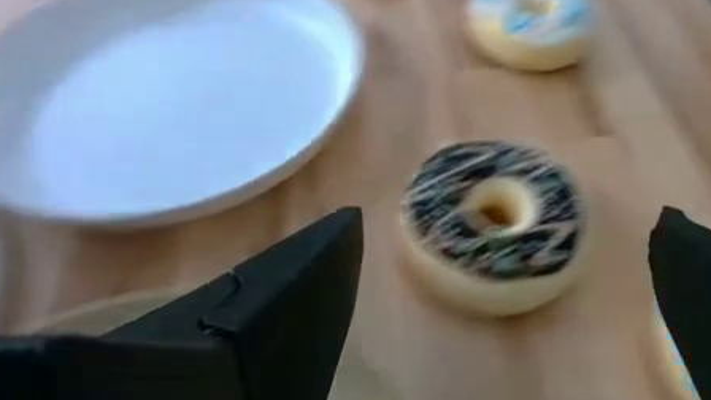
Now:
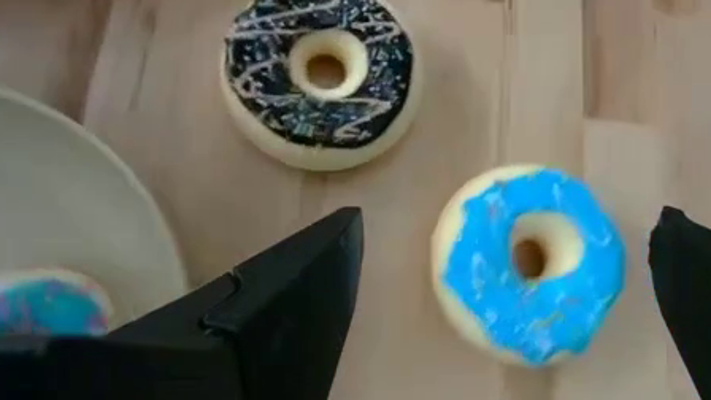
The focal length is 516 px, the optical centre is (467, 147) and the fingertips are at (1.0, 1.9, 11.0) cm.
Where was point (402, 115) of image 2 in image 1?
[582, 234]
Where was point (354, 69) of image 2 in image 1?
[523, 206]
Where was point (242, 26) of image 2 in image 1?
[415, 191]
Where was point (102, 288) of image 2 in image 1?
out of view
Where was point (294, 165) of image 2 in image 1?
[496, 312]
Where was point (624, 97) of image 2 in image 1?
out of view
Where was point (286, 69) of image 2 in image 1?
[464, 219]
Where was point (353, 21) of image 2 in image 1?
[506, 166]
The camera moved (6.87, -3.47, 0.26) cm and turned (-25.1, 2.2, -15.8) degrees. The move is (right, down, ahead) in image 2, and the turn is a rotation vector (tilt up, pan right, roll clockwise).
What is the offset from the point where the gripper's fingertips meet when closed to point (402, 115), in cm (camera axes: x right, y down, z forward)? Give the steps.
Match in image 1: (582, 234)
Lens distortion: small
Corrected for the turn = (582, 234) rotated by (25.1, -2.2, 15.8) degrees = (566, 33)
Disparity in x = 566 - 402 = 164 px
Pixels from centre = 566 - 467 = 99 px
Depth = (focal length × move right - pixels from centre × move ahead) / disparity = (516 × 6.87 - 99 × 0.26) / 164 = (3544.92 - 25.74) / 164 = 3519.18 / 164 = 21.5 cm
Right of the camera = (x - centre x) × depth / focal length = (402 - 467) × 21.5 / 516 = -2.7 cm
Down from the camera = (y - centre y) × depth / focal length = (115 - 147) × 21.5 / 516 = -1.3 cm
Offset = (right, down, depth) - fingertips = (-2.7, -1.3, 21.5) - (1.0, 1.9, 11.0) = (-3.7, -3.2, 10.5) cm
Between the fingers? no
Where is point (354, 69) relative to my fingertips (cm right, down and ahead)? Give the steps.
Match in image 1: (523, 206)
Lens distortion: small
Corrected for the turn = (523, 206) rotated by (25.1, -2.2, 15.8) degrees = (518, -12)
Disparity in x = 518 - 354 = 164 px
Pixels from centre = 518 - 467 = 51 px
Depth = (focal length × move right - pixels from centre × move ahead) / disparity = (516 × 6.87 - 51 × 0.26) / 164 = (3544.92 - 13.26) / 164 = 3531.66 / 164 = 21.5 cm
Right of the camera = (x - centre x) × depth / focal length = (354 - 467) × 21.5 / 516 = -4.7 cm
Down from the camera = (y - centre y) × depth / focal length = (69 - 147) × 21.5 / 516 = -3.2 cm
Offset = (right, down, depth) - fingertips = (-4.7, -3.2, 21.5) - (1.0, 1.9, 11.0) = (-5.7, -5.1, 10.5) cm
Between the fingers? no
